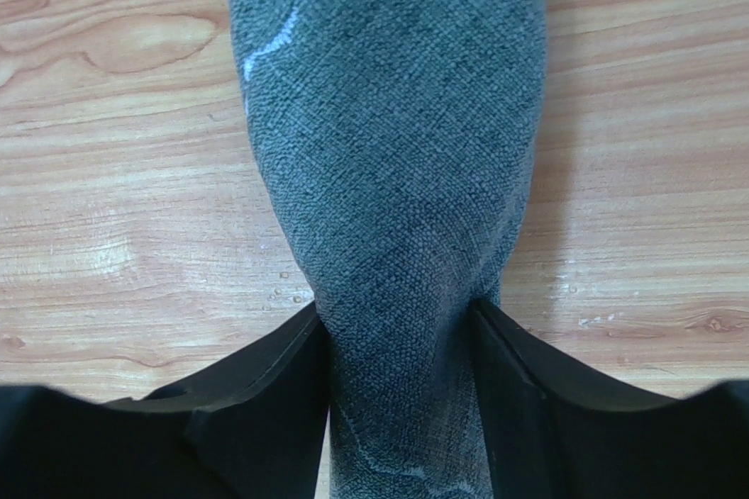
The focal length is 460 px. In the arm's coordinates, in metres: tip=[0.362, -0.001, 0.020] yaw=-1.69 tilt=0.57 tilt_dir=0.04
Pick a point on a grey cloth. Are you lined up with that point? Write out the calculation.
Grey cloth: pixel (392, 83)
Spot straight below the gripper: (405, 306)
Gap right in the image ≈ 0.001 m
Gap up in the image ≈ 0.068 m
Image right, in the arm's axes = (cos(yaw), sin(yaw)) = (cos(-1.69), sin(-1.69)) = (-0.119, -0.993)
Image up, in the arm's axes = (-sin(yaw), cos(yaw)) = (0.993, -0.119)
Move = gap right × image right + gap up × image up = 0.001 × (-0.119, -0.993) + 0.068 × (0.993, -0.119) = (0.067, -0.009) m
Target = tip + move = (0.362, -0.001) + (0.067, -0.009) = (0.429, -0.010) m
Distance to move = √(0.067² + (-0.009)²) = 0.068 m
Lined up (within 0.02 m)? 0.068 ≥ 0.02, so no
